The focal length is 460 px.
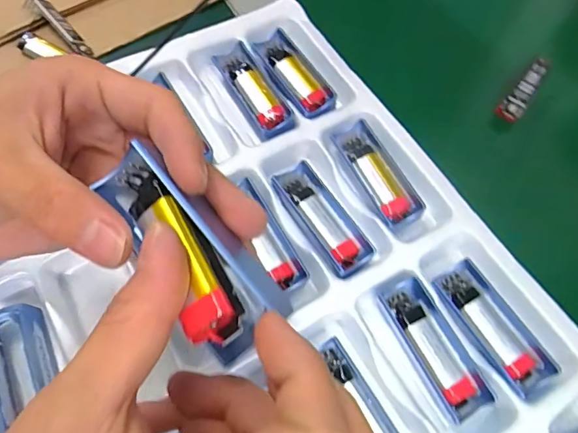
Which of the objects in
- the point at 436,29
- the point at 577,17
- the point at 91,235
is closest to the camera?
the point at 91,235

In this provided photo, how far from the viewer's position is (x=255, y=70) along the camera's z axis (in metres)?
0.344

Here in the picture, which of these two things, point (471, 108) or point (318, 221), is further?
point (471, 108)

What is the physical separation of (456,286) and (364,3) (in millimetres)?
541

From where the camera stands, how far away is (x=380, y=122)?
0.334 m

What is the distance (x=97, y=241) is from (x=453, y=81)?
748 millimetres

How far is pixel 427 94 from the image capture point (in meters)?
0.813

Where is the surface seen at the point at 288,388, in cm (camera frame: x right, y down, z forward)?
(0.0, 4.4, 11.9)

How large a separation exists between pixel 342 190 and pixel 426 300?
0.093m

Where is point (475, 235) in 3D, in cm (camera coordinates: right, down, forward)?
(12.2, 1.3, 30.1)

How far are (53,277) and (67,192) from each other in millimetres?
158

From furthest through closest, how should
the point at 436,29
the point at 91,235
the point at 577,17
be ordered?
the point at 436,29 → the point at 577,17 → the point at 91,235

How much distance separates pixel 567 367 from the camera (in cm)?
26.4

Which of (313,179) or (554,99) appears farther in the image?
(554,99)

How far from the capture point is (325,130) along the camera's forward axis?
1.095ft

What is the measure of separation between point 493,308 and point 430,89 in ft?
1.992

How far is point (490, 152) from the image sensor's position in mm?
867

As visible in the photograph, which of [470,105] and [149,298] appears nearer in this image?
[149,298]

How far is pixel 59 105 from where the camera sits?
0.562 feet

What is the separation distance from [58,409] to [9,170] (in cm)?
8.0

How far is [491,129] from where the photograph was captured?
2.723 ft

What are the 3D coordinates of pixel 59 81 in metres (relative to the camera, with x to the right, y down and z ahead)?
(-0.085, -0.050, 0.171)

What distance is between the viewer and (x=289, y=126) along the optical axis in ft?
1.081
